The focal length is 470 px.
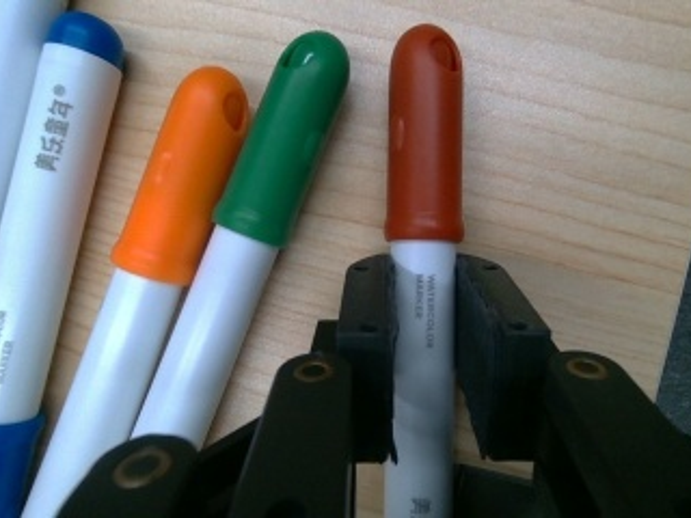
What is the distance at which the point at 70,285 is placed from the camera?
0.12 m

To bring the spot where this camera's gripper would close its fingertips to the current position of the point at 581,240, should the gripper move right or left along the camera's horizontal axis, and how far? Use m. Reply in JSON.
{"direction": "right", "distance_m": 0.039}

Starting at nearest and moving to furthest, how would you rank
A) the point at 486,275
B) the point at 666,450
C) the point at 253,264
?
the point at 666,450 → the point at 486,275 → the point at 253,264

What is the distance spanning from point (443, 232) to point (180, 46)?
0.271 ft

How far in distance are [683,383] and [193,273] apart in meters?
0.87

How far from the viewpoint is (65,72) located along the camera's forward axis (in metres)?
0.10

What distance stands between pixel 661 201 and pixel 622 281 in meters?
0.02

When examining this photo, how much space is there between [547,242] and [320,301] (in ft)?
0.18

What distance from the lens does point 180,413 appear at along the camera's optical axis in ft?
0.34

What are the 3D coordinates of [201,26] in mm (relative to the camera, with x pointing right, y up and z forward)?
(-35, 57, 117)

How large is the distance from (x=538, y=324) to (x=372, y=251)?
0.05 metres

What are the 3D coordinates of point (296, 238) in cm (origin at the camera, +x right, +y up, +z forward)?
(-1.1, 0.5, 11.4)

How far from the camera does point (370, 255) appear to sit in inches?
4.45

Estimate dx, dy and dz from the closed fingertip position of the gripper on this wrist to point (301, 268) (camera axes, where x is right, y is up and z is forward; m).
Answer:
(-0.028, 0.004, 0.003)

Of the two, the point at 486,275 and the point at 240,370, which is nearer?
the point at 486,275

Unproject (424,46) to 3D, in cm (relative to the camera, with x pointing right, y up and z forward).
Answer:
(1.4, 3.7, 8.2)

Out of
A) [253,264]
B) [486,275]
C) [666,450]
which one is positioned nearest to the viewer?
[666,450]

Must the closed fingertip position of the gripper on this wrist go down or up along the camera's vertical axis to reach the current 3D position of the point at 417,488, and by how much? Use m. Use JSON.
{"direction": "down", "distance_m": 0.035}

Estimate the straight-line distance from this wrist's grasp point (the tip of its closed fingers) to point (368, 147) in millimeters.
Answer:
35

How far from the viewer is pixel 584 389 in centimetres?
6.0

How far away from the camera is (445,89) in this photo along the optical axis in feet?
0.27

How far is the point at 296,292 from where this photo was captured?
11.4 centimetres

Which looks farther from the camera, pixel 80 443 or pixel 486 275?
pixel 80 443

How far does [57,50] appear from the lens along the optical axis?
105mm

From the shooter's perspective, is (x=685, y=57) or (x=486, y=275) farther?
(x=685, y=57)

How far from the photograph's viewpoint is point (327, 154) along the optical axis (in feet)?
0.38
